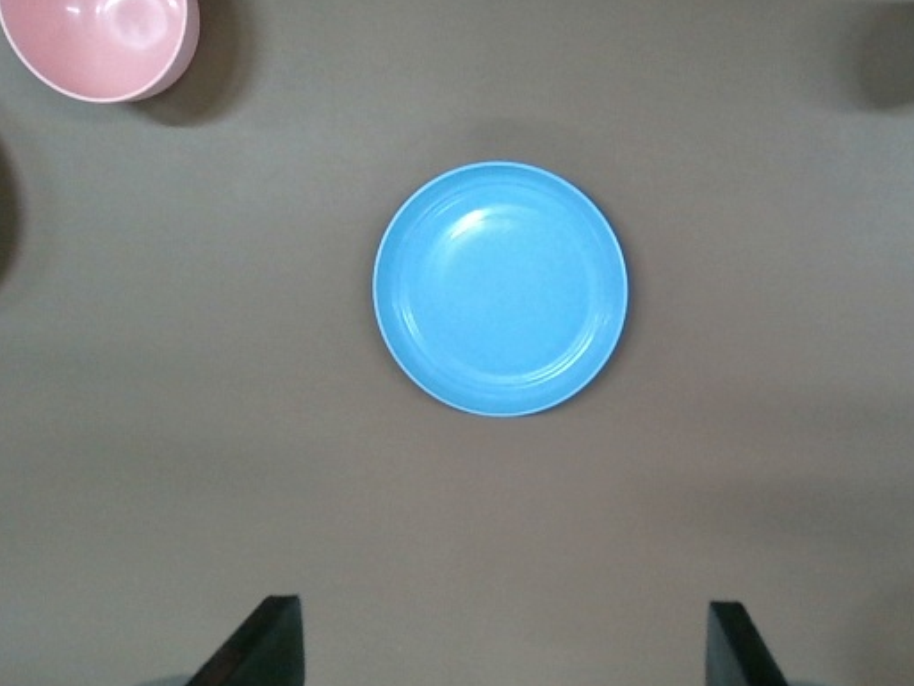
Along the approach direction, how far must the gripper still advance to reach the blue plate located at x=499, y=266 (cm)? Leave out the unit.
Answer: 40.0
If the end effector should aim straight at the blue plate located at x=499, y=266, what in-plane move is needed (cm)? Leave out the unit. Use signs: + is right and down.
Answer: -3.1, -9.4
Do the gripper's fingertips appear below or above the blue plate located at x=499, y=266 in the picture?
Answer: below
